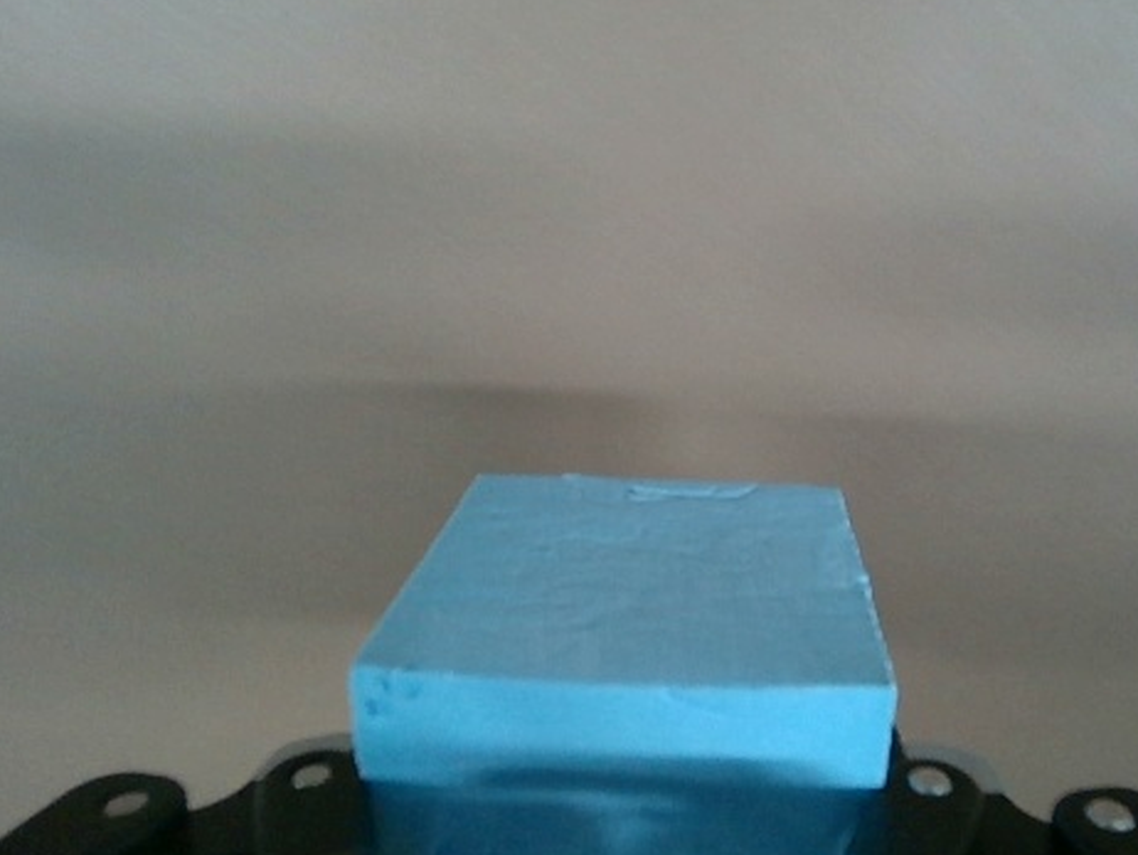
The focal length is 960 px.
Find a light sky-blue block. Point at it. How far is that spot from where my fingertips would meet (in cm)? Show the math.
Where the fingertips would meet: pixel (647, 726), depth ≈ 16.4 cm
Light sky-blue block: pixel (626, 627), depth ≈ 12.0 cm
Ahead = object depth - fingertip depth = 12.0 - 16.4 = -4.4 cm
Right of the fingertips ≈ 0.0 cm
Down from the fingertips ≈ -2.9 cm
Distance = √(ahead² + right² + down²) = √((-4.4)² + 0.0² + (-2.9)²) = 5.3 cm
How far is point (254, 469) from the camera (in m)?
0.239
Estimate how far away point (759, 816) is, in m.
0.114
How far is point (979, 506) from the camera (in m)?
0.242
